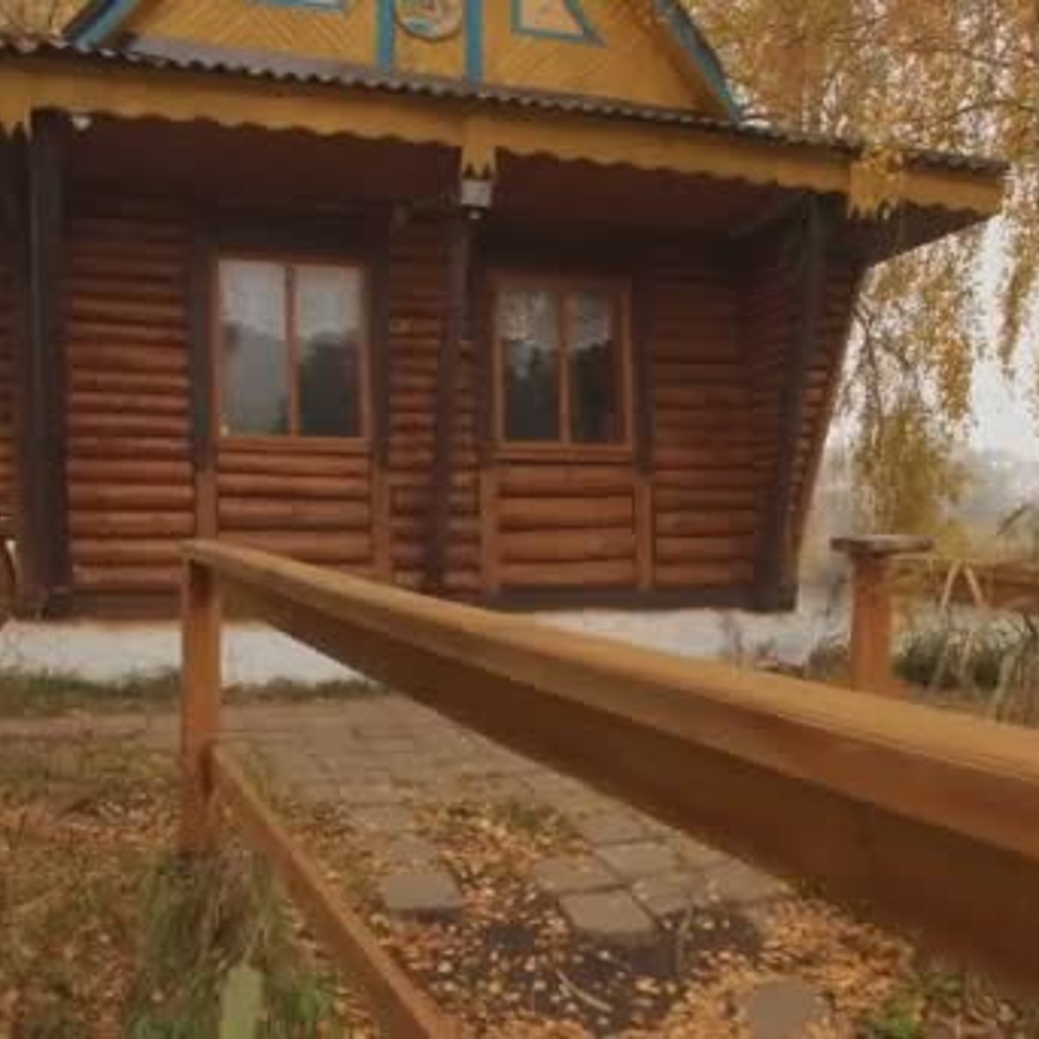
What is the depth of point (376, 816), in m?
4.133
